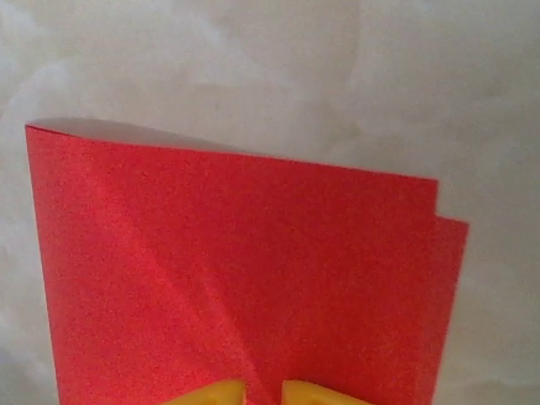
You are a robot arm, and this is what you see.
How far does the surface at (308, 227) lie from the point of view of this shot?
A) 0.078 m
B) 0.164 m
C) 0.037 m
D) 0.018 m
A
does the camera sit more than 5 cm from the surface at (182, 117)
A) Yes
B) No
A
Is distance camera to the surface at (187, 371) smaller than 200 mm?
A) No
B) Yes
B
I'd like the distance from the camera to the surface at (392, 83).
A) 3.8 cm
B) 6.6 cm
B
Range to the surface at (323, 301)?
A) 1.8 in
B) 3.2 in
B
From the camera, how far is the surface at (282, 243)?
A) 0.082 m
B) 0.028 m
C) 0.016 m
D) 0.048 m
A
